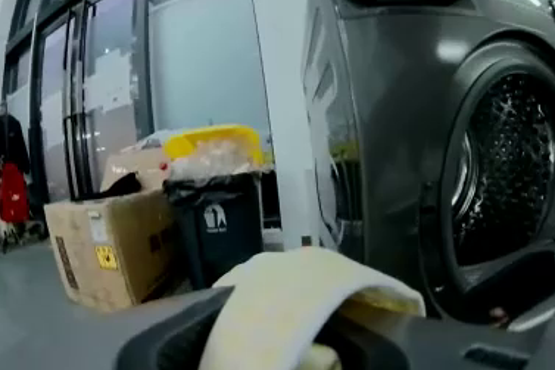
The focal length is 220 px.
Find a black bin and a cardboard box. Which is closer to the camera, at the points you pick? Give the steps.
Black bin: pixel (218, 208), depth ≈ 82.2 cm
Cardboard box: pixel (114, 248), depth ≈ 67.1 cm
Comparison: 67.1 < 82.2
Answer: cardboard box
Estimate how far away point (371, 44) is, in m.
0.216
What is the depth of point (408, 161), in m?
0.222
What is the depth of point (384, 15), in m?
0.206
